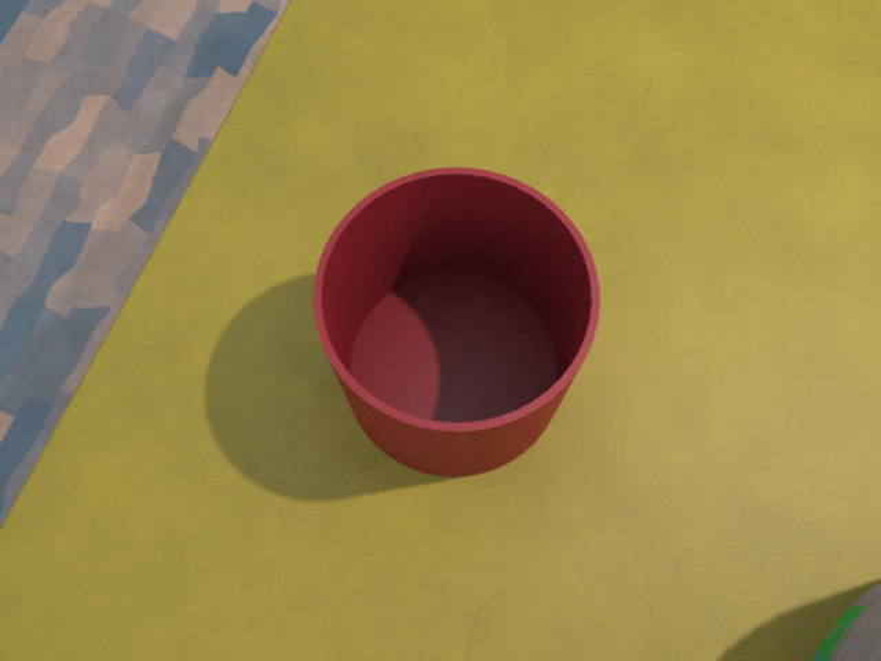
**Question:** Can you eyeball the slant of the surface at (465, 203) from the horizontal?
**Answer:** 90 deg

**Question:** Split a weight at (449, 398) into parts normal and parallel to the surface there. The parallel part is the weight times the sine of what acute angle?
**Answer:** 0 deg

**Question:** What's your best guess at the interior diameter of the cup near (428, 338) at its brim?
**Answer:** 88mm

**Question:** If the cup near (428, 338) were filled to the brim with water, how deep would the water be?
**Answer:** 80mm

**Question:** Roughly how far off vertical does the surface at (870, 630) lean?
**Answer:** 0 deg

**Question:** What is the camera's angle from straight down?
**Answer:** 21 deg

